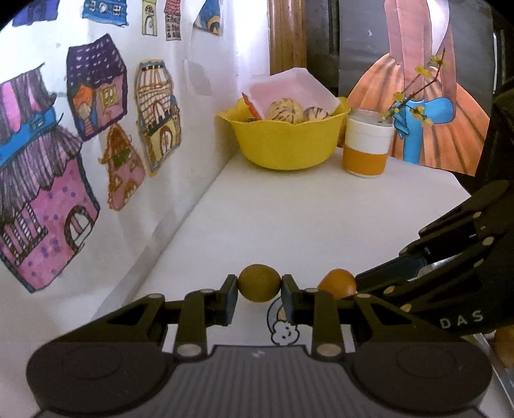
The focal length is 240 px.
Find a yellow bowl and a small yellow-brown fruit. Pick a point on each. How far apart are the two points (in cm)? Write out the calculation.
Yellow bowl: at (272, 144), depth ~ 32.6 cm
Small yellow-brown fruit: at (259, 282), depth ~ 15.1 cm
Offset across the image ~ 15.0 cm
Depth offset = 32.6 - 15.1 = 17.5 cm
Straight-line distance = sqrt(offset across the image**2 + depth offset**2) = sqrt(15.0**2 + 17.5**2) = 23.0 cm
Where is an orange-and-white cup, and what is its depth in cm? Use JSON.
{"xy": [368, 138], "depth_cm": 32.9}
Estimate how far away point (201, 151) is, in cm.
31.2
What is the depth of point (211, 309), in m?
0.104
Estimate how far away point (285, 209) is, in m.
0.296
